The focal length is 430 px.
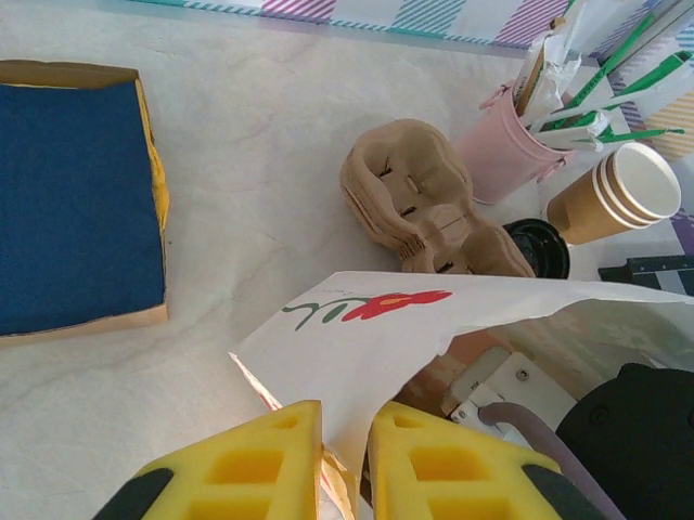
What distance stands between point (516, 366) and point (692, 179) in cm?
66.5

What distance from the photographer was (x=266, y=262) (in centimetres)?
39.4

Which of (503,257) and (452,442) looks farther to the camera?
(503,257)

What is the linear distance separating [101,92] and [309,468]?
0.386 metres

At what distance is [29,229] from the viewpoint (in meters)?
0.305

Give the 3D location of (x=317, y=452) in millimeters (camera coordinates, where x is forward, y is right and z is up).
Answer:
(77, -4, -34)

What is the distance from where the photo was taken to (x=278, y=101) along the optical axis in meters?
0.458

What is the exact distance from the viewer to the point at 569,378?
190 millimetres

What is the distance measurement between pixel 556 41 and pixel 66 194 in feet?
1.302

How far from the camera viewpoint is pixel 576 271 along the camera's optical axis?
1.711 ft

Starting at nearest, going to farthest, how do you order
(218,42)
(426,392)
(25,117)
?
(426,392) → (25,117) → (218,42)

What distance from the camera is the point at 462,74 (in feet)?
1.877

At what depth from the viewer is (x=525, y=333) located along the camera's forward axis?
195 mm

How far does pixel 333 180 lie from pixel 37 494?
35.3 centimetres

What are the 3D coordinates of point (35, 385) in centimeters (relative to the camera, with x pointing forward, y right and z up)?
(30.5, -22.2, -9.0)

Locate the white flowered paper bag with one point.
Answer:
(434, 325)

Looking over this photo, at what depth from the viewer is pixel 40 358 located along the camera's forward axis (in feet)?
1.023

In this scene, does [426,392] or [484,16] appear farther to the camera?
[484,16]
